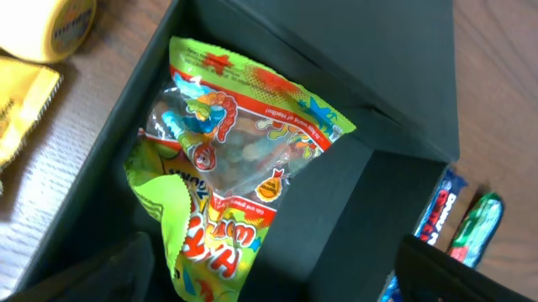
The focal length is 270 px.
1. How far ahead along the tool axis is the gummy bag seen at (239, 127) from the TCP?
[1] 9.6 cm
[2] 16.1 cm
[1] 9.6 cm
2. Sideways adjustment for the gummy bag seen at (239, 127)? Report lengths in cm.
2.0 cm to the left
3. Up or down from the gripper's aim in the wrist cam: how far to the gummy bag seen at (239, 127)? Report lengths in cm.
0.8 cm up
